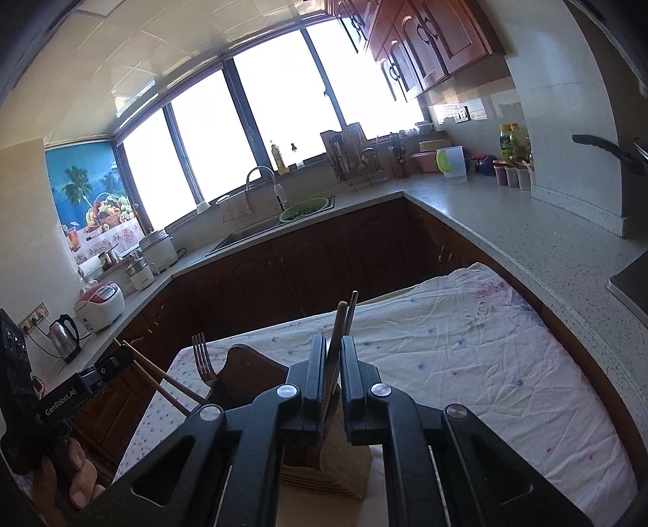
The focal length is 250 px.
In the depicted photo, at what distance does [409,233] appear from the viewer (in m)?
1.201

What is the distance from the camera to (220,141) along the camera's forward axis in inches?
65.31

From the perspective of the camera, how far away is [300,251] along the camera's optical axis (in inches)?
49.93

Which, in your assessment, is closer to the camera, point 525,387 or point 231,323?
point 525,387

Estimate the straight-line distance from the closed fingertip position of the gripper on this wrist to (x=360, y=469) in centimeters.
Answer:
16.5

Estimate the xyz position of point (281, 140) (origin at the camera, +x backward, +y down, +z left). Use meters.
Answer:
(-1.651, -1.034, 0.363)

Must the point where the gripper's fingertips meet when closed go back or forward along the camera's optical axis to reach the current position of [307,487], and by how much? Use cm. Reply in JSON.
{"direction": "forward", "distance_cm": 5.0}

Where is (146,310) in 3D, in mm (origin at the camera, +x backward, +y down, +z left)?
(-1083, 175, 998)

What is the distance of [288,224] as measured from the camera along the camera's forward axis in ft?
4.149

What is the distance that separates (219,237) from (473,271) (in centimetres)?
180.0

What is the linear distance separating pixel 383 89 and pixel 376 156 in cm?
61.8

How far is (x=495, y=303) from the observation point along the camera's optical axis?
35.8cm

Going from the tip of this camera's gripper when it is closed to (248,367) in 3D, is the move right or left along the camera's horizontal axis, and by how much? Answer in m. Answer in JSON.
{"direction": "left", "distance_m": 0.069}

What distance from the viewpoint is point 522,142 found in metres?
0.651

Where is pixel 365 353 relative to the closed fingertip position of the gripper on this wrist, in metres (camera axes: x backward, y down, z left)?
(-0.257, 0.083, -0.056)

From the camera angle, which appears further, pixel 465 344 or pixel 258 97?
pixel 258 97

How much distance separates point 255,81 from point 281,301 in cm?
169.3

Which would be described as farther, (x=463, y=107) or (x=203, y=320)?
(x=203, y=320)

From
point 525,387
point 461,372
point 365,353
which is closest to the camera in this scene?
point 525,387

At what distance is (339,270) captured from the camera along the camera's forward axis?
1.311m

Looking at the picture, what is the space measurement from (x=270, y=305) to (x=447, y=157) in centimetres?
120.1

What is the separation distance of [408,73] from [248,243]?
1.277 metres

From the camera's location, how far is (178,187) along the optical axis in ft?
5.936

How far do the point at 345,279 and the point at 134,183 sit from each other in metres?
2.211

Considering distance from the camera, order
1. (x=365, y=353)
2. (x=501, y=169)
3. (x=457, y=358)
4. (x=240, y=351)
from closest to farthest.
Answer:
(x=240, y=351)
(x=457, y=358)
(x=365, y=353)
(x=501, y=169)

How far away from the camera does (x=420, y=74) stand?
82.4cm

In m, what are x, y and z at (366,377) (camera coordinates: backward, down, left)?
(-0.083, 0.035, -0.013)
